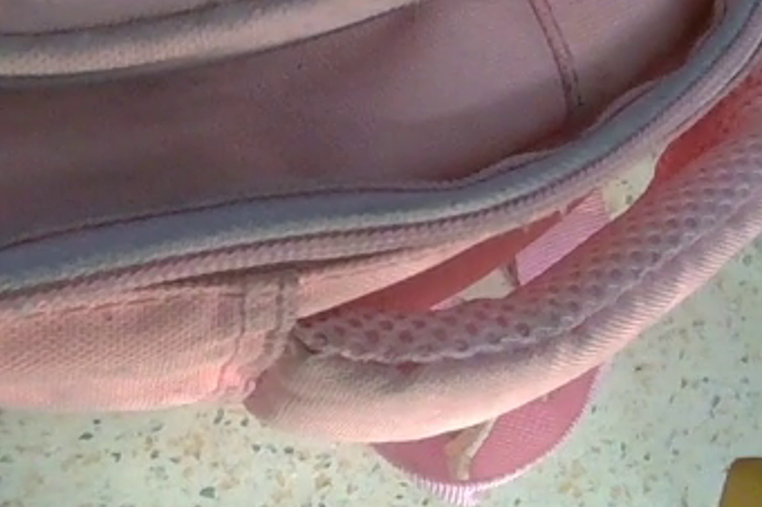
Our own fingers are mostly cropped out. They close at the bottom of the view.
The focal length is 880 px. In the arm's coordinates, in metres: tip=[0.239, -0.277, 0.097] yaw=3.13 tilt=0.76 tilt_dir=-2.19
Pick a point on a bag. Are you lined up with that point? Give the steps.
Bag: at (119, 23)
Where the gripper would land if lowered vertically: (142, 411)
Gap right in the picture: about -0.023 m
Gap up in the picture: about 0.054 m
Picture right, in the arm's axes = (cos(yaw), sin(yaw)) = (cos(3.13), sin(3.13)) = (-1.000, 0.012)
Picture up, in the arm's axes = (-sin(yaw), cos(yaw)) = (-0.012, -1.000)
Move = gap right * picture right + gap up * picture up = -0.023 * (-1.000, 0.012) + 0.054 * (-0.012, -1.000) = (0.022, -0.054) m
Goal = tip + move = (0.239, -0.277) + (0.022, -0.054) = (0.261, -0.331) m
Distance to move = sqrt(0.022^2 + (-0.054)^2) = 0.058 m
Lined up (within 0.02 m)? 0.058 >= 0.02, so no
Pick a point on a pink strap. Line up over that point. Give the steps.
Pink strap: at (364, 375)
Where the gripper would land if lowered vertically: (142, 411)
Gap right in the picture: about 0.015 m
Gap up in the picture: about 0.011 m
Picture right, in the arm's axes = (cos(yaw), sin(yaw)) = (cos(3.13), sin(3.13)) = (-1.000, 0.012)
Picture up, in the arm's axes = (-sin(yaw), cos(yaw)) = (-0.012, -1.000)
Move = gap right * picture right + gap up * picture up = 0.015 * (-1.000, 0.012) + 0.011 * (-0.012, -1.000) = (-0.015, -0.011) m
Goal = tip + move = (0.239, -0.277) + (-0.015, -0.011) = (0.224, -0.288) m
Distance to move = sqrt((-0.015)^2 + (-0.011)^2) = 0.019 m
Lined up to begin with (within 0.02 m)? 0.019 < 0.02, so yes
